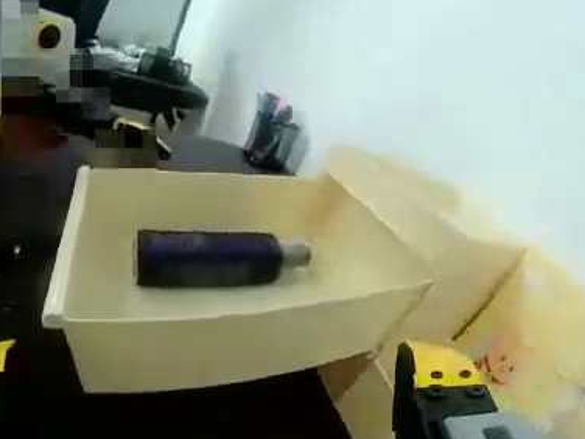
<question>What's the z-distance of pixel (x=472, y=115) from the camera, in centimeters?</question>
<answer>35.9 cm</answer>
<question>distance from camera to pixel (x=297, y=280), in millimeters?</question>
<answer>239 mm</answer>
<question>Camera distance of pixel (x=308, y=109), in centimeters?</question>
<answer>66.3 cm</answer>
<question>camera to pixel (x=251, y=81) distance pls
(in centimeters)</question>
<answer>91.5 cm</answer>
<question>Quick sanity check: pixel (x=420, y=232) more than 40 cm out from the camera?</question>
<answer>No</answer>
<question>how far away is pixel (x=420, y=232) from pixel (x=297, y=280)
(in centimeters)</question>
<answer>9.8 cm</answer>
